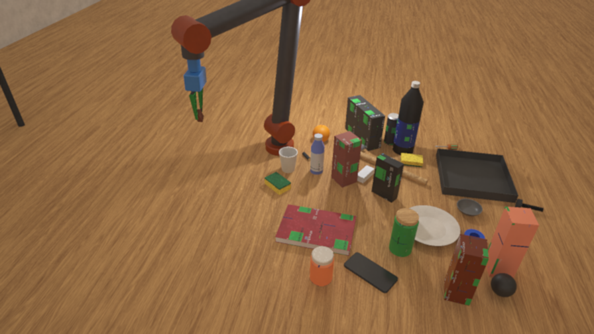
Which has more distance from the camera: the box at (465, 269) or the sponge at (412, 160)?
Looks like the sponge.

Which has more distance from the camera: the spot at pixel (468, 230) or the spot at pixel (475, 165)?
Looks like the spot at pixel (475, 165).

Which has more distance from the camera: the spot at pixel (434, 221) or the bottle at (408, 120)?
Looks like the bottle at (408, 120).

Which has more distance from the camera: the spot at pixel (374, 56) or the spot at pixel (251, 15)?
Looks like the spot at pixel (374, 56).

Which has more distance from the camera: the spot at pixel (561, 181) or the spot at pixel (558, 76)?
Looks like the spot at pixel (558, 76).

